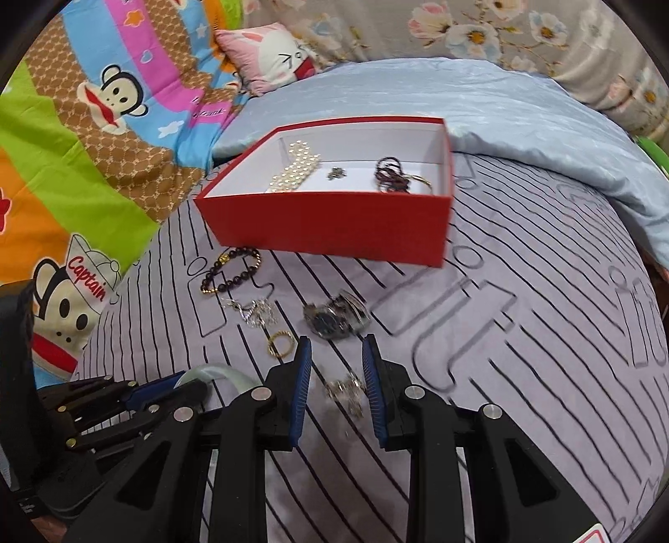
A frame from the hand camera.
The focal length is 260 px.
Q: Estimate how far the point at column 431, row 152 lies from the point at column 448, row 193 in the physical scene. Give it in cm. Answer in JSON.
A: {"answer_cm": 17.1}
Q: Work out how far the point at column 419, row 101 is from the camera's viewpoint. Give it in cm. Answer in JSON.
A: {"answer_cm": 38.1}
Q: Looking at this photo, what's the depth of the point at column 345, row 147? Give it in cm. Answer in JSON.
A: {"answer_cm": 31.4}
Q: Which of the point at column 194, row 148 and the point at column 448, row 193 is the camera farther from? Answer in JSON.
A: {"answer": "point at column 194, row 148"}
Q: Does the point at column 431, row 152 lie farther from the camera than the point at column 422, row 352? Answer in JSON.
A: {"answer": true}
Q: What's the distance to the point at column 234, row 413 from the camera position? Give it in cm. Answer in JSON.
A: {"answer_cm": 6.8}
